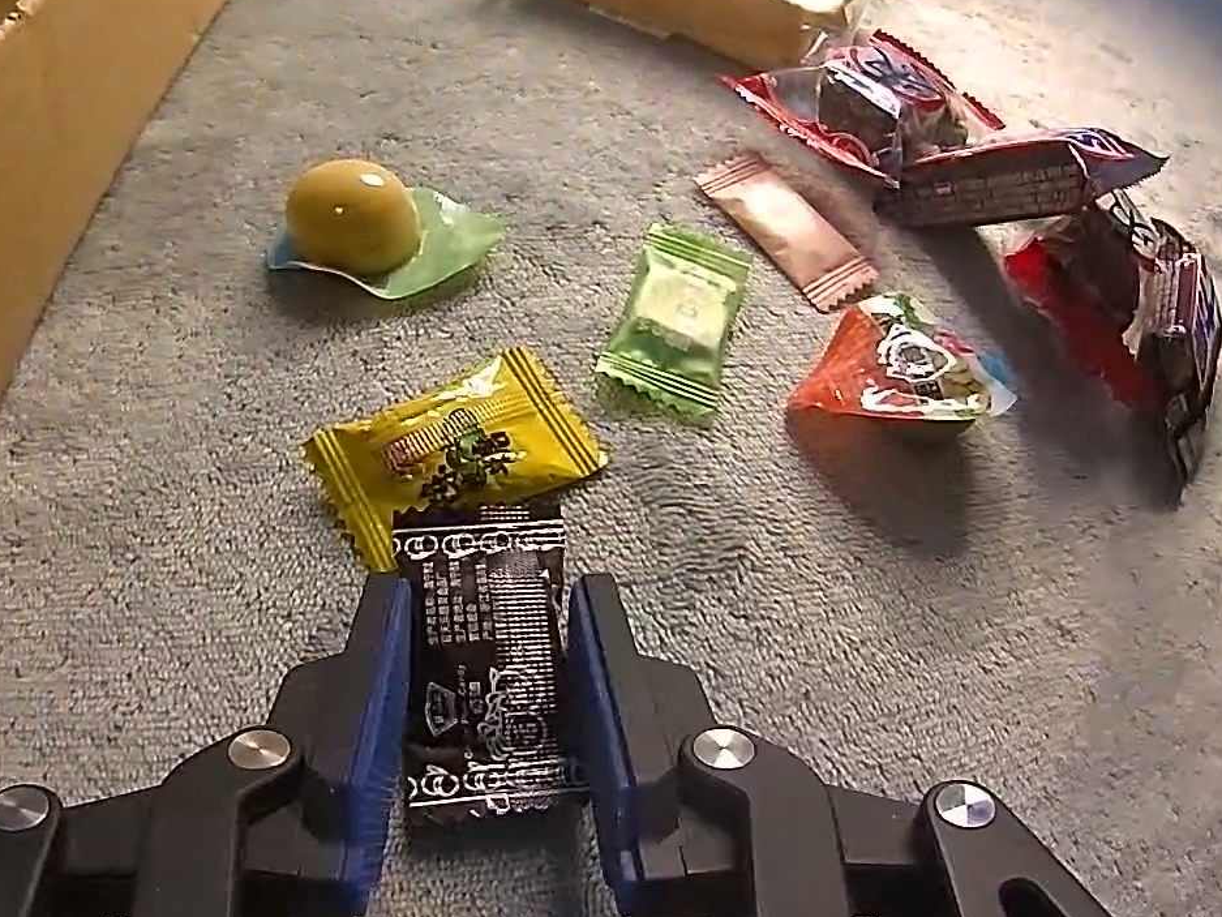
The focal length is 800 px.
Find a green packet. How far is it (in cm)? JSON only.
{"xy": [676, 321], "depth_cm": 16.5}
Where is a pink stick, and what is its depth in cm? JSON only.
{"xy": [787, 230], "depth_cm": 18.4}
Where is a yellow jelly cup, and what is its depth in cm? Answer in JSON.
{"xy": [363, 217], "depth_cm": 16.4}
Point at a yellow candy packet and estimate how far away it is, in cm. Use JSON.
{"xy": [454, 451], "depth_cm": 13.7}
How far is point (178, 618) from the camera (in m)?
0.125
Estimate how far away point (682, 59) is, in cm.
24.0
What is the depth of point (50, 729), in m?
0.111
